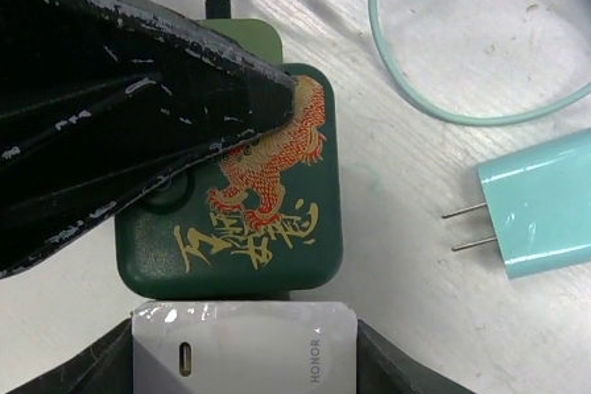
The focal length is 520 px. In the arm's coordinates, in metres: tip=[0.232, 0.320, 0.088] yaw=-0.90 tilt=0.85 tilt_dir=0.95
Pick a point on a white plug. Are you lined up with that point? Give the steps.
White plug: at (235, 359)
Spot straight below the gripper: (245, 331)
Error right in the picture: about 0.005 m
Error up in the picture: about -0.002 m
Picture right, in the arm's axes = (cos(yaw), sin(yaw)) = (cos(-0.90), sin(-0.90)) = (0.622, -0.783)
Picture up, in the arm's axes = (-sin(yaw), cos(yaw)) = (0.783, 0.622)
Move = error right * picture right + error up * picture up = 0.005 * (0.622, -0.783) + (-0.002) * (0.783, 0.622) = (0.002, -0.005) m
Target = tip + move = (0.232, 0.320) + (0.002, -0.005) = (0.234, 0.315) m
Distance to move = sqrt(0.002^2 + (-0.005)^2) = 0.005 m
Lined up (within 0.02 m)? 0.005 < 0.02, so yes
